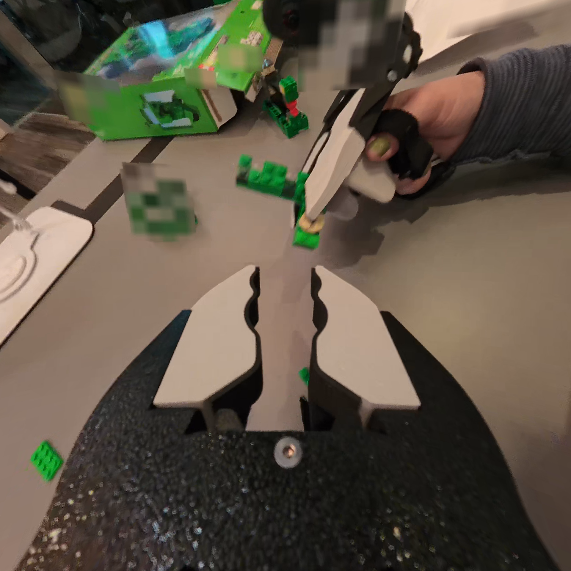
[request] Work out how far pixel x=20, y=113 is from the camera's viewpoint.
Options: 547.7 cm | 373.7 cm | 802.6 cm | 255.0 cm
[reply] 255.0 cm
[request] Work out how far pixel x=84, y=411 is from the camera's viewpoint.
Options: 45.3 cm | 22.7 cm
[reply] 22.7 cm
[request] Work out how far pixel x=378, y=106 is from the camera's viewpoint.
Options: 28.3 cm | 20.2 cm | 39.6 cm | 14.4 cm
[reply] 14.4 cm
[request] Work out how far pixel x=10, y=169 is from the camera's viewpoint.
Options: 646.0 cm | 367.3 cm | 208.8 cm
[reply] 208.8 cm
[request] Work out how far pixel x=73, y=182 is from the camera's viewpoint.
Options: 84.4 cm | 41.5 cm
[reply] 41.5 cm
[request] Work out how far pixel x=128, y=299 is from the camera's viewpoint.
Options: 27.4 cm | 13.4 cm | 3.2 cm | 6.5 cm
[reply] 27.4 cm
